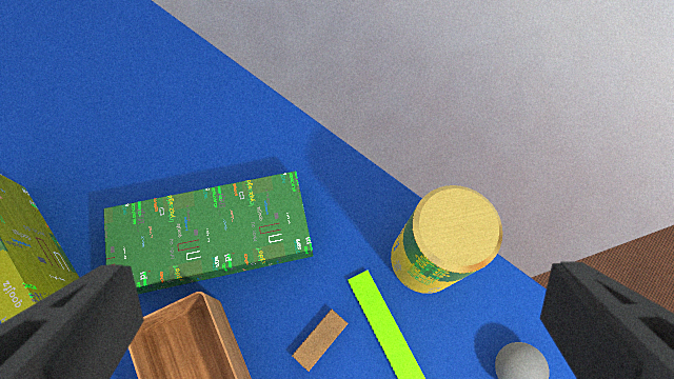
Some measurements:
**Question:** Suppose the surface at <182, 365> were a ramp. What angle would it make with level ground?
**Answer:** around 0 degrees

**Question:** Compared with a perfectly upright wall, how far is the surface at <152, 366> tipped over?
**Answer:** around 0 degrees

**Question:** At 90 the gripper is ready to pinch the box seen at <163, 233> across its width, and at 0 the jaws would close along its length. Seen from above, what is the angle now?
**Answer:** around 12 degrees

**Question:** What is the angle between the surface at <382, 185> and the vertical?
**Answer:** around 90 degrees

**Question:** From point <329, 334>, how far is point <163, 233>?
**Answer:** around 17.7 cm

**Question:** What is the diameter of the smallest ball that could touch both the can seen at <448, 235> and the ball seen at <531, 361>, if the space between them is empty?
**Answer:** around 6.8 cm

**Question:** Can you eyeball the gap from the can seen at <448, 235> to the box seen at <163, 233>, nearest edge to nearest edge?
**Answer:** around 7.5 cm

